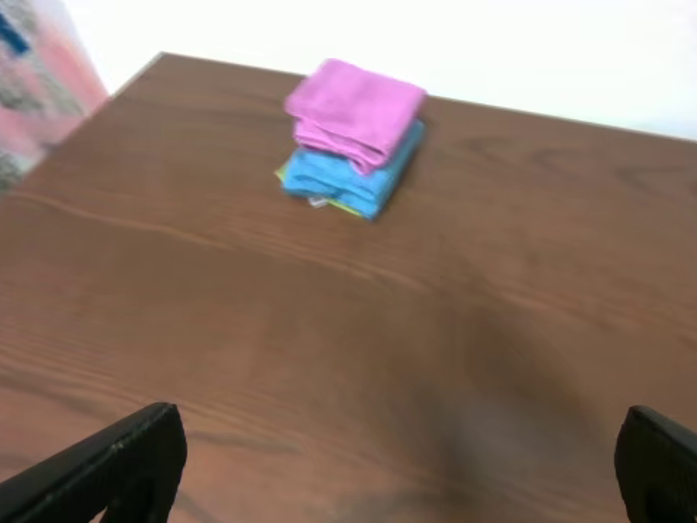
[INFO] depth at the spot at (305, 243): 0.52 m.
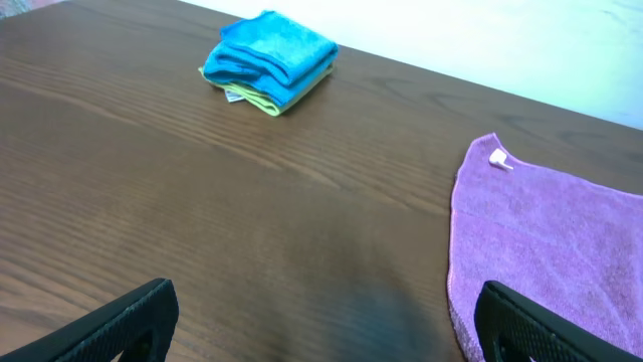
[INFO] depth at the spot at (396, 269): 0.27 m.
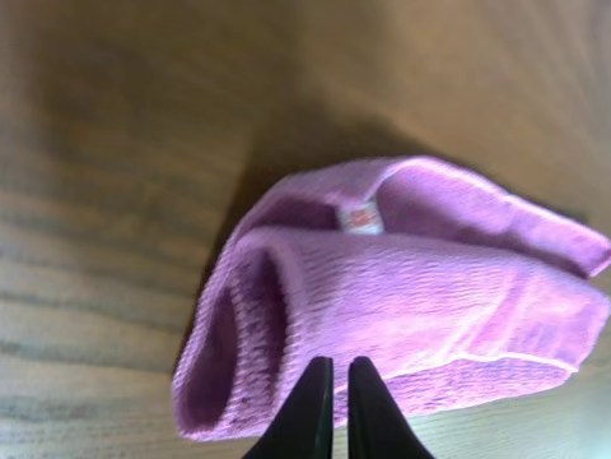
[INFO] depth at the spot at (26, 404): 0.13 m.
